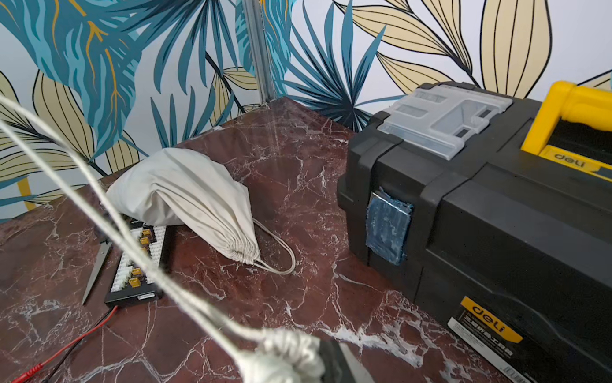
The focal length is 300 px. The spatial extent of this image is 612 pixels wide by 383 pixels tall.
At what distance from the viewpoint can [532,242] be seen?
0.700ft

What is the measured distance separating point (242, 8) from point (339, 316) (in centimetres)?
68.7

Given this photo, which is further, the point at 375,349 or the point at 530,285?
the point at 375,349

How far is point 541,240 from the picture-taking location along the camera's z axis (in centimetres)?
21.1

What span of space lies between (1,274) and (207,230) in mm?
361

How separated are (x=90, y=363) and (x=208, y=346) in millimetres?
138

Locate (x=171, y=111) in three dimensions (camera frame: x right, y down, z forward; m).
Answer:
(-0.327, -0.181, 0.710)

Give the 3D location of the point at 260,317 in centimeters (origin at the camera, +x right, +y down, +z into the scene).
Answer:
(-5.7, 14.4, 36.9)

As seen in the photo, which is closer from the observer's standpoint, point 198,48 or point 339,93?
point 339,93

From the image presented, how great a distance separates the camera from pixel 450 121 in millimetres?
302

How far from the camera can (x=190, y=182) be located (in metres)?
0.404

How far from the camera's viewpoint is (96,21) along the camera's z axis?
1.793 feet

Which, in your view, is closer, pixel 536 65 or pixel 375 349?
pixel 375 349

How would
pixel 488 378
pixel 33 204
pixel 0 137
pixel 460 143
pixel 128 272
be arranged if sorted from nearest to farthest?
1. pixel 460 143
2. pixel 488 378
3. pixel 128 272
4. pixel 0 137
5. pixel 33 204

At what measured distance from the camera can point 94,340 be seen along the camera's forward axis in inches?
14.42

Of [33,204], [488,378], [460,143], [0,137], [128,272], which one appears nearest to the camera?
[460,143]

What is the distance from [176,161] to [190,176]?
0.039m

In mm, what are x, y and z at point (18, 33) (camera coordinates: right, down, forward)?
(-485, -249, 487)

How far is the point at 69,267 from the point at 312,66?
571mm

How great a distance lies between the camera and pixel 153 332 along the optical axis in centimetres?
36.8

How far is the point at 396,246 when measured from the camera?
30.8 centimetres

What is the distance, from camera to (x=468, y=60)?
16.37 inches

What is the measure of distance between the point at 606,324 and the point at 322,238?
304mm
